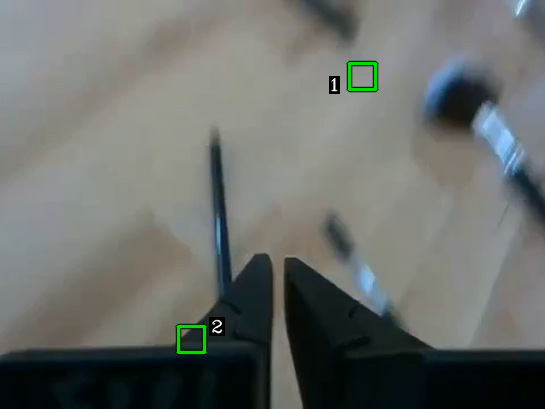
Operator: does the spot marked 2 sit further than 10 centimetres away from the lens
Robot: nope
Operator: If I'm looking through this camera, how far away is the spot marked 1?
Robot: 24.4 centimetres
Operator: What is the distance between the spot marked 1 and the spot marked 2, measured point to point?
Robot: 22.4 centimetres
